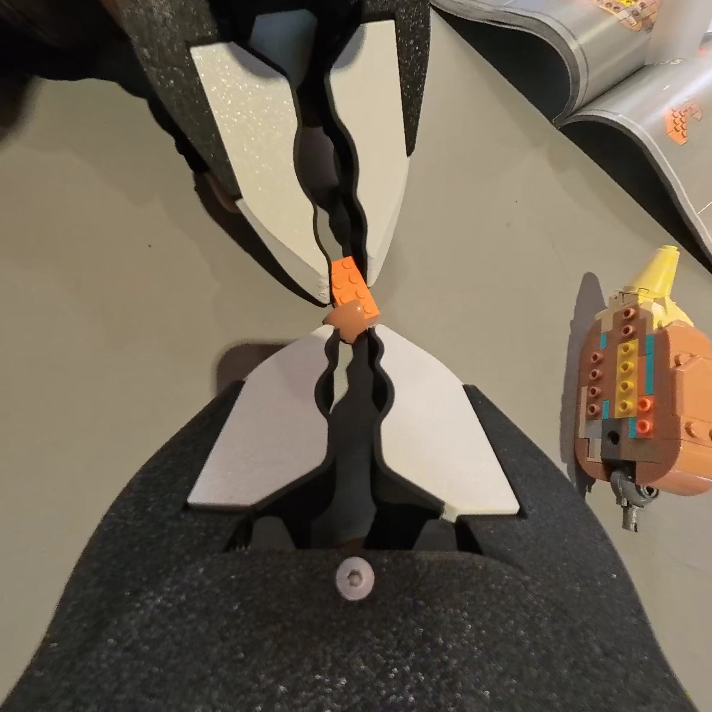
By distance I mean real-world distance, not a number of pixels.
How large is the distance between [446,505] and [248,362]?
0.112 meters

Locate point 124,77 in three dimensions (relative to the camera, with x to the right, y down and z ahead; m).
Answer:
(-0.133, -0.159, 0.183)

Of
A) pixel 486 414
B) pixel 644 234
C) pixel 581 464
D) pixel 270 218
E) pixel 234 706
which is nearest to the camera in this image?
pixel 234 706

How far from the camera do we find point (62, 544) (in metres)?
0.127

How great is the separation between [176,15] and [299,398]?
0.110m

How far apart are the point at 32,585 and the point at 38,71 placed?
0.845 feet

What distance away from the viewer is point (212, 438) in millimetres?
77

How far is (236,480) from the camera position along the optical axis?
0.224 feet

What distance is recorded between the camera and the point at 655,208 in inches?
7.41

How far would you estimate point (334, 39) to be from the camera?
11.2 centimetres

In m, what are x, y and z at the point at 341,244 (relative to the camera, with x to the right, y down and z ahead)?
(-0.008, -0.058, 0.168)

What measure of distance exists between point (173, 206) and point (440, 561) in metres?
0.191

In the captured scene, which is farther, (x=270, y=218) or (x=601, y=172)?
(x=601, y=172)

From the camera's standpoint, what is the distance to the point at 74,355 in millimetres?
145

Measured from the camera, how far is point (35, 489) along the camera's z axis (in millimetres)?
131

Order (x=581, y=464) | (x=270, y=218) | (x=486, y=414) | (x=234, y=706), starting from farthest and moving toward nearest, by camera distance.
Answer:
(x=581, y=464)
(x=270, y=218)
(x=486, y=414)
(x=234, y=706)

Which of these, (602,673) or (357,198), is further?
(357,198)

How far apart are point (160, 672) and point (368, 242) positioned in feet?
0.436

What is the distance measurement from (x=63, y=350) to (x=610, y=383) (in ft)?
0.784

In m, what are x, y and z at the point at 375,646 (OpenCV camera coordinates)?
(0.002, 0.038, 0.044)

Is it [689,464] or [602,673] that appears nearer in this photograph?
[602,673]

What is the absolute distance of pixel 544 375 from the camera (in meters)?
0.159

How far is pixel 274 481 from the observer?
0.224ft
